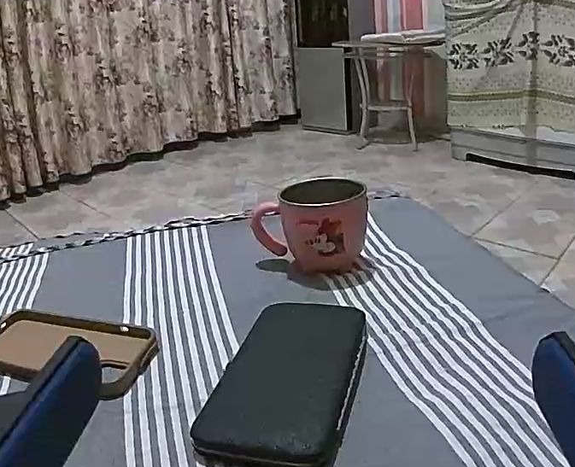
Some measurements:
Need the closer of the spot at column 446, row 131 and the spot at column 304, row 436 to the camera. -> spot at column 304, row 436
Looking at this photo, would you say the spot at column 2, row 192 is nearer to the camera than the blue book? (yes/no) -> blue book not visible
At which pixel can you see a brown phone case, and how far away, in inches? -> column 27, row 343, 15 in
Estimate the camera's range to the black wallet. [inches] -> 12
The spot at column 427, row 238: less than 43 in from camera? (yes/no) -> yes
